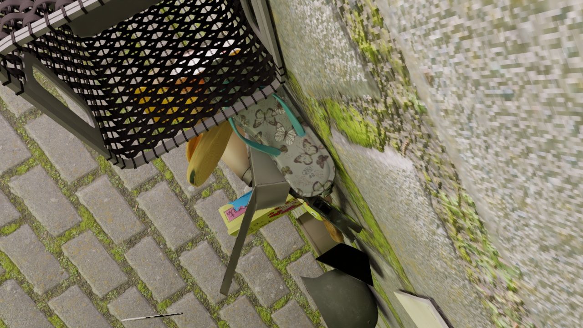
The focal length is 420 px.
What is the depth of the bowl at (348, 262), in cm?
82.8
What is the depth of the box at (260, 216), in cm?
105.5
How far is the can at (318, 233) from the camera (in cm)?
109.5
